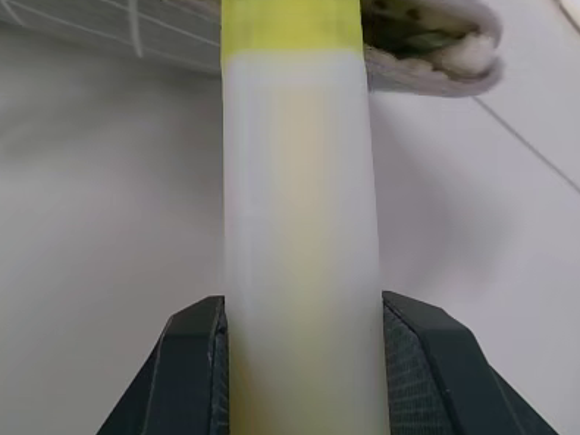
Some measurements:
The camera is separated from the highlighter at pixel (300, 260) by 0.087 metres.
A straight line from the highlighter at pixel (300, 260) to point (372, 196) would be 0.016 metres long.
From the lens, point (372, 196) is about 0.092 metres away.
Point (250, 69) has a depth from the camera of 0.093 metres.
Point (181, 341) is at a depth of 0.073 metres.
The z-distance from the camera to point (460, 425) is 0.062 metres.
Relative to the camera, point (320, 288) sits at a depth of 0.086 metres.
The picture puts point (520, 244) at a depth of 0.218 metres.
